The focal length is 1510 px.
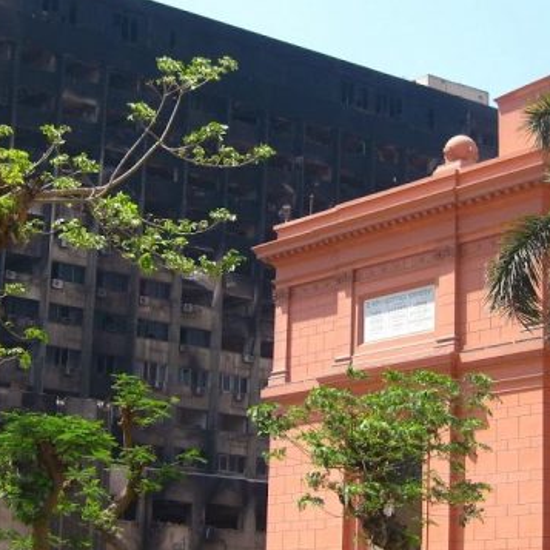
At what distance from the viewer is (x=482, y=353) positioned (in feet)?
125

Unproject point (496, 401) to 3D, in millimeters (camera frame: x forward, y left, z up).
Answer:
(37120, -5459, -3109)

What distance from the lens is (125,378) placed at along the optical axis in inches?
1301

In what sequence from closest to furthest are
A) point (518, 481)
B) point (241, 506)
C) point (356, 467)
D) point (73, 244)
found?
1. point (73, 244)
2. point (356, 467)
3. point (518, 481)
4. point (241, 506)

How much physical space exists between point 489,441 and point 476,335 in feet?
9.33

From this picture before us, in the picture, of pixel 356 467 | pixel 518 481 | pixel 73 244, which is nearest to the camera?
pixel 73 244

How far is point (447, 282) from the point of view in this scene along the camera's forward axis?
39683 mm

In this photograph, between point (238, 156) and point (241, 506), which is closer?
point (238, 156)

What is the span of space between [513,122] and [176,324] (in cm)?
3922

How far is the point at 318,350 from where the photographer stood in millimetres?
43699

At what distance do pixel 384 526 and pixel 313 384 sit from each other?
15342 mm

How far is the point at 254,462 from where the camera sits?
77012mm

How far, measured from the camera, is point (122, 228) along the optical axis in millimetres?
18634

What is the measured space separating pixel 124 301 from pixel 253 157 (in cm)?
5622

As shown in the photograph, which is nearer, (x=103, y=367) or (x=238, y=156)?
(x=238, y=156)

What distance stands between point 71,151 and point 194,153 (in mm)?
58142

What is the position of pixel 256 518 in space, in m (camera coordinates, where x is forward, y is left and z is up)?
(73.16, 0.88, -11.73)

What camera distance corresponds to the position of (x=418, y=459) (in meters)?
29.1

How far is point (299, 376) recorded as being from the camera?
44196 mm

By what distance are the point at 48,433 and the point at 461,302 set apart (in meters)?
12.1

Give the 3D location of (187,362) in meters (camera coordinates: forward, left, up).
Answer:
(77.14, 4.45, -4.46)

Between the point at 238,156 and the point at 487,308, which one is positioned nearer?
the point at 238,156

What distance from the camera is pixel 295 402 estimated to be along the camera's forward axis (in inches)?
1710
